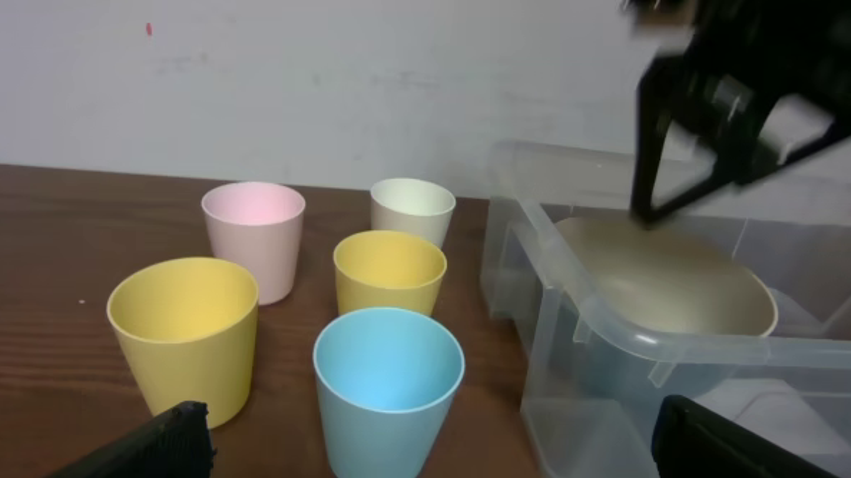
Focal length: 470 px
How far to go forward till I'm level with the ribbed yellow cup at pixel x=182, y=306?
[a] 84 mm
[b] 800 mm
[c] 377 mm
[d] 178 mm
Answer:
[d] 178 mm
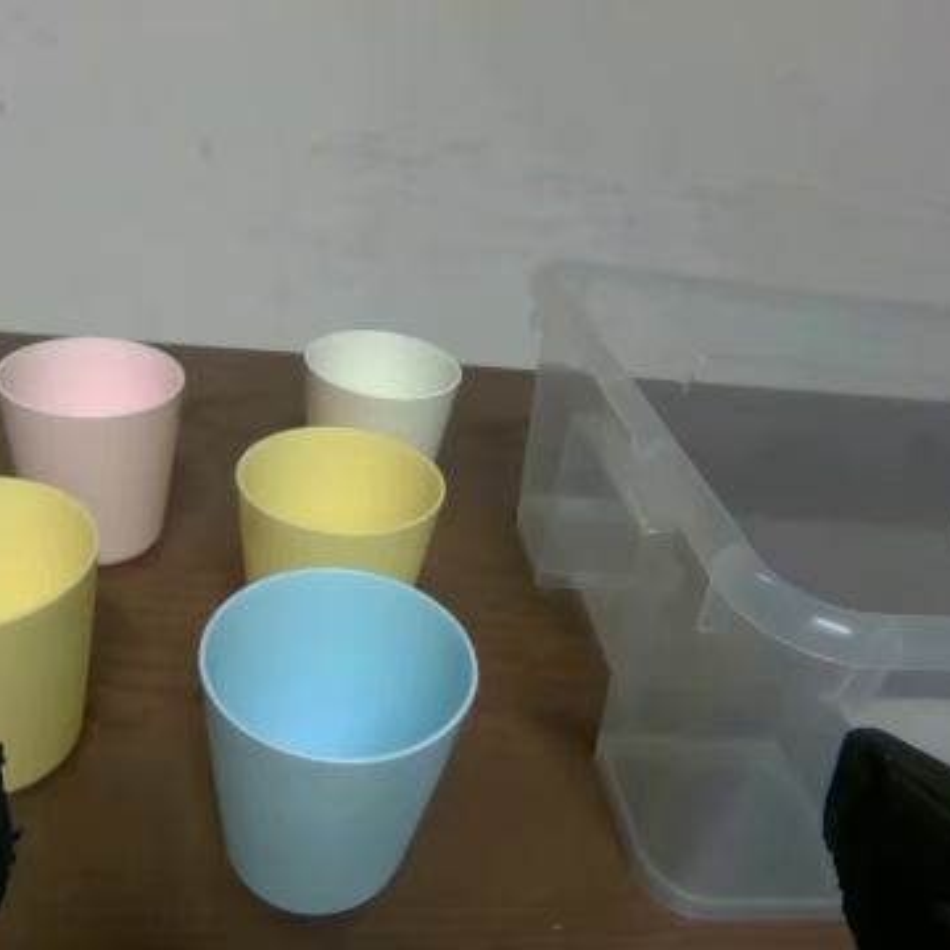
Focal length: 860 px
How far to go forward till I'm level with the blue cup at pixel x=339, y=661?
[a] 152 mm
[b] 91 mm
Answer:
[a] 152 mm
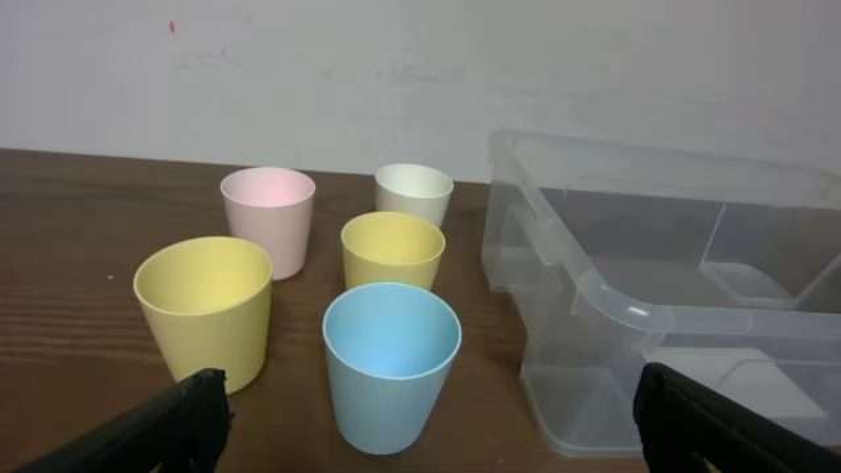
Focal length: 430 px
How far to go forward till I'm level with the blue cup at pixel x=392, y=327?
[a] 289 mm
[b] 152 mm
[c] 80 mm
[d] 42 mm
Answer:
[b] 152 mm
